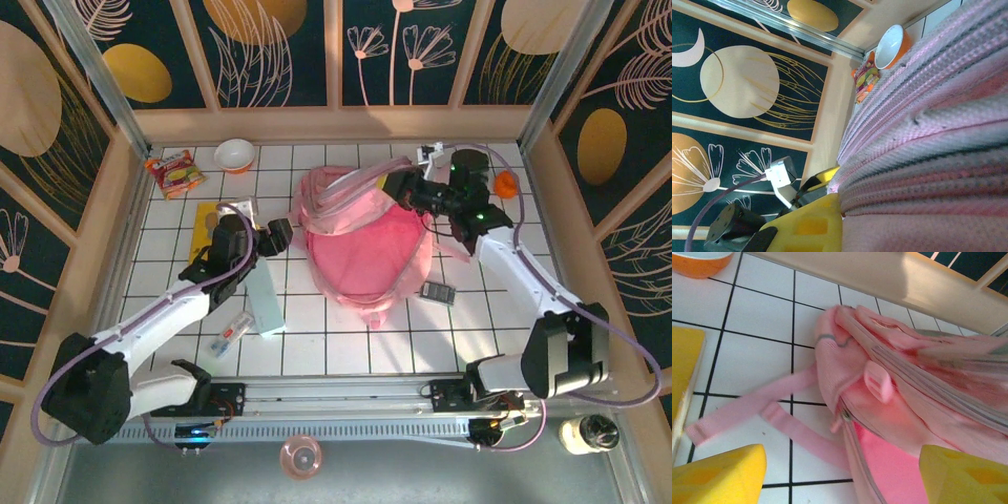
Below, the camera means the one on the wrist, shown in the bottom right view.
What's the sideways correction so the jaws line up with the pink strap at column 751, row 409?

left 4.3 in

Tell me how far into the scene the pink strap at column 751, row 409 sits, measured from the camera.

9.9 in

